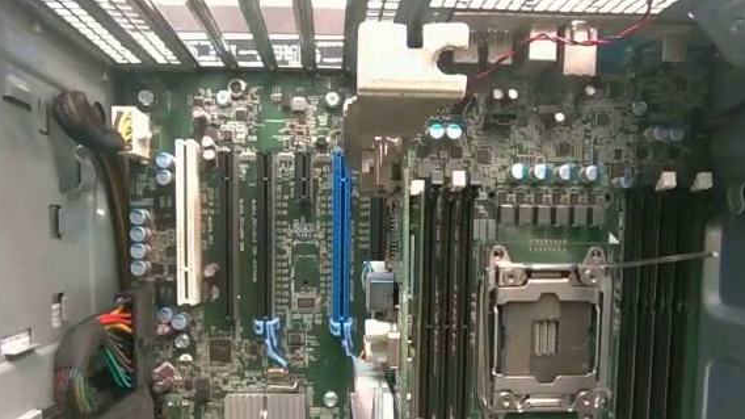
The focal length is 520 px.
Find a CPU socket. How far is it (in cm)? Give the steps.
Location: (544, 350)
Endpoints: (543, 264), (543, 411)
Apparent size = 411 − 264 = 147 px
Real size ≈ 8.3 cm
Depth = focal length × real size ÷ apparent size = 520 × 8.3 ÷ 147 = 29.4 cm
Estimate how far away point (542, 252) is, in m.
0.289
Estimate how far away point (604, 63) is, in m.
0.278
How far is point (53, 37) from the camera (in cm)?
21.5
